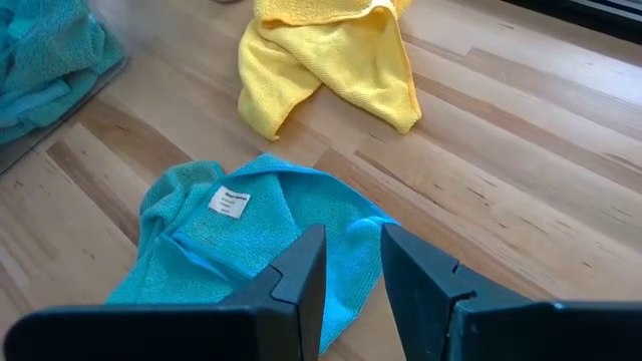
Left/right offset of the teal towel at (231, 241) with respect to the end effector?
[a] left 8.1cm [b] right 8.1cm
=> a
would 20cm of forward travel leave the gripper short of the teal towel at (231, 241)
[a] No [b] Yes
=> a
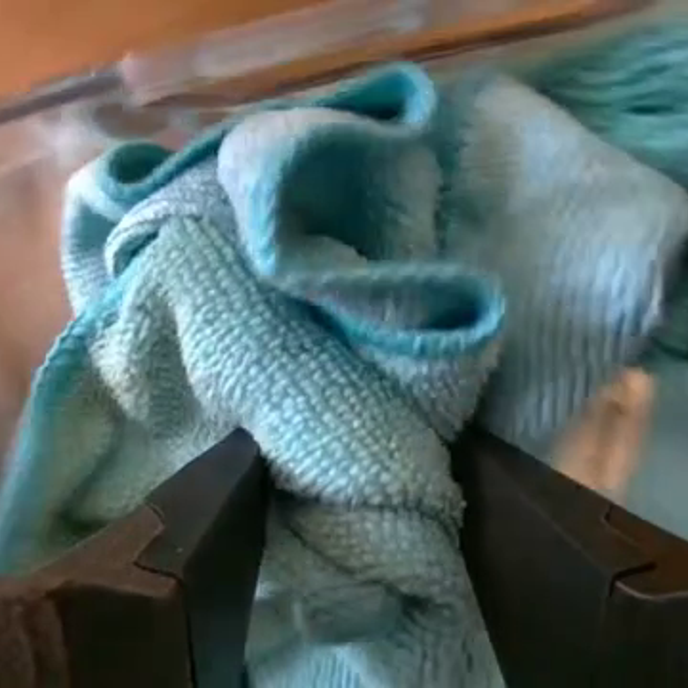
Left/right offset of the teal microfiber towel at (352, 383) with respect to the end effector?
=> left 0.4cm
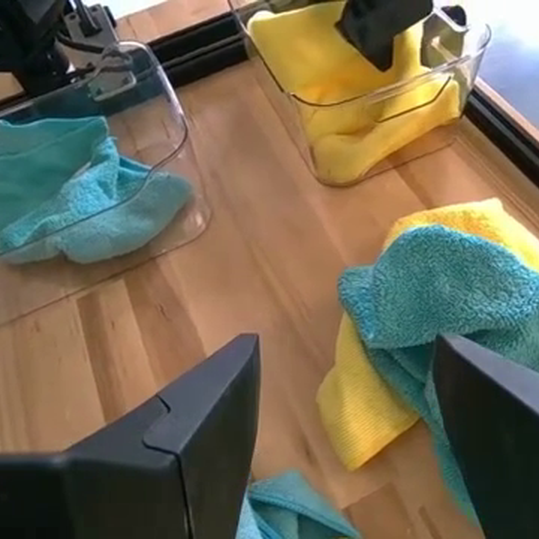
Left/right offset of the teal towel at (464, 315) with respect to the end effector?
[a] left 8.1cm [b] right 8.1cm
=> b
